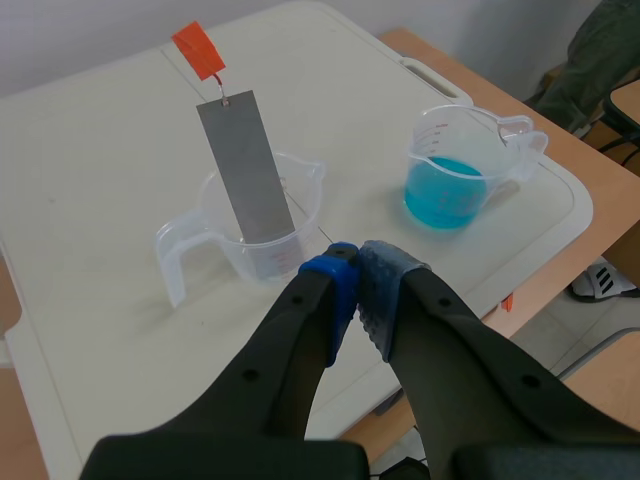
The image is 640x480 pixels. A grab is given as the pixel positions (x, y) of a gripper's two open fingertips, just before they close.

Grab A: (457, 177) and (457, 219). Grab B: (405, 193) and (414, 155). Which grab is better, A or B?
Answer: A

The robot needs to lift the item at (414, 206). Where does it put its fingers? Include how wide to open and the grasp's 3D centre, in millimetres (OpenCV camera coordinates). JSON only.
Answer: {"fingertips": [[477, 168], [479, 225]], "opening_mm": 65, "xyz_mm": [134, -45, 338]}

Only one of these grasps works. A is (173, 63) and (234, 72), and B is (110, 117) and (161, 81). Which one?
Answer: A

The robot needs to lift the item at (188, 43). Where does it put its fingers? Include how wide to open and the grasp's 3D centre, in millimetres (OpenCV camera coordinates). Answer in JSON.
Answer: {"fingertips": [[155, 58], [254, 78]], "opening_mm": 77, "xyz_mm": [-84, -127, 276]}

